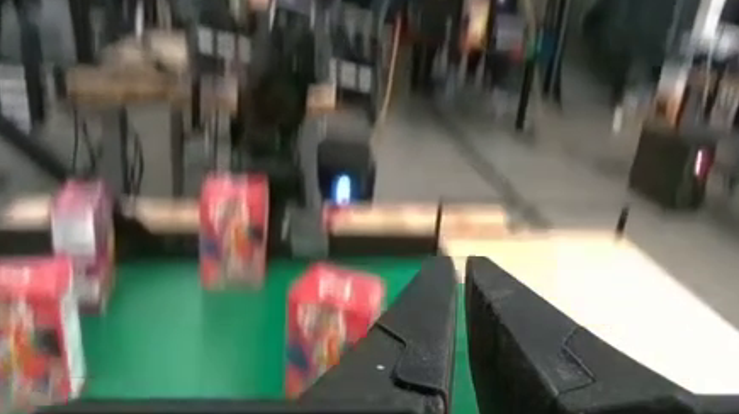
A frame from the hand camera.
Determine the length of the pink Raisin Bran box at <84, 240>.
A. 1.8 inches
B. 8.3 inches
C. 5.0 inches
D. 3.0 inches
C. 5.0 inches
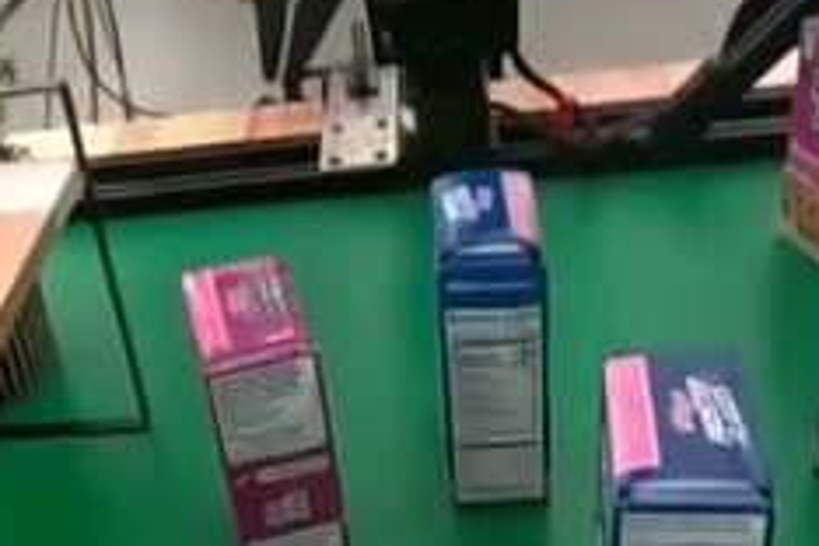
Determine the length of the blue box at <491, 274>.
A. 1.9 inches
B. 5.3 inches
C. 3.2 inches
B. 5.3 inches
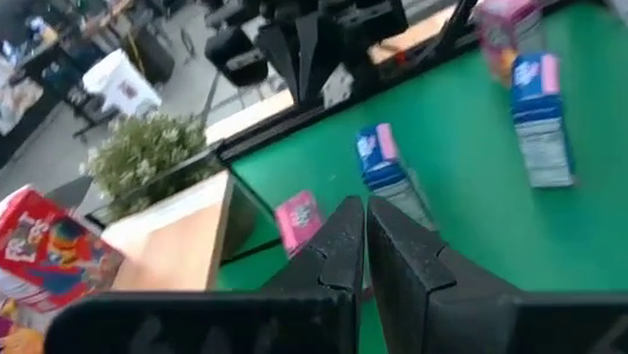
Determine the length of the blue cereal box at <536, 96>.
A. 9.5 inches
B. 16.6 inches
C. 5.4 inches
C. 5.4 inches
